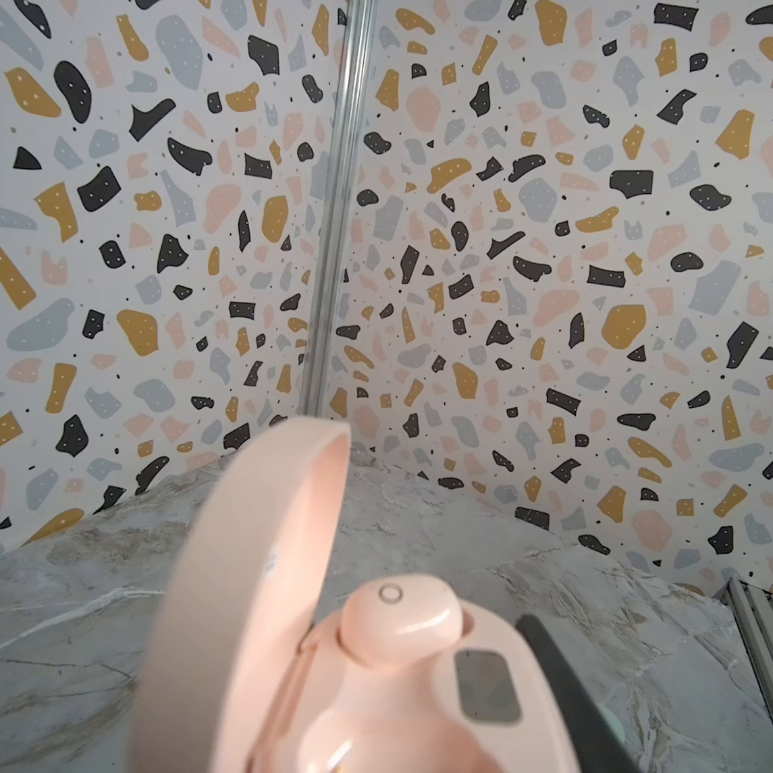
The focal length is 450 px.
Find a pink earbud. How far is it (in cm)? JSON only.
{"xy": [404, 619], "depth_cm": 7.9}
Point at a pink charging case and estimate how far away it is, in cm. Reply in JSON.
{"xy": [408, 686], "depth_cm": 7.0}
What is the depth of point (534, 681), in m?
0.069
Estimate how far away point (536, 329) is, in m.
0.712
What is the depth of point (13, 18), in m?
0.352
